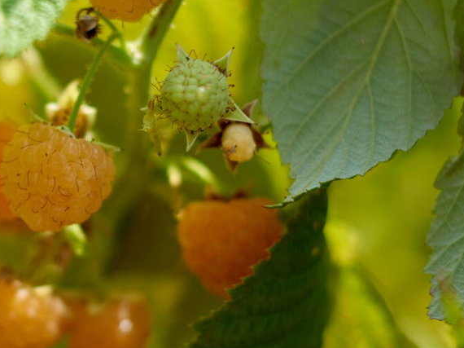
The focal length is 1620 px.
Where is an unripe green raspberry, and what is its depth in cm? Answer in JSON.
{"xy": [194, 94], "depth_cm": 25.5}
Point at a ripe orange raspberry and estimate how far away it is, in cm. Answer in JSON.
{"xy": [54, 176], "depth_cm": 25.7}
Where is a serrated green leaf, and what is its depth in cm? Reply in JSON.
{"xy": [363, 36], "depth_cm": 28.1}
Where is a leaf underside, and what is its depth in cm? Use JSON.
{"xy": [252, 329], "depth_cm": 28.1}
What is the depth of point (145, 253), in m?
0.339
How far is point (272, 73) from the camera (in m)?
0.280
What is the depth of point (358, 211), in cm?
39.0
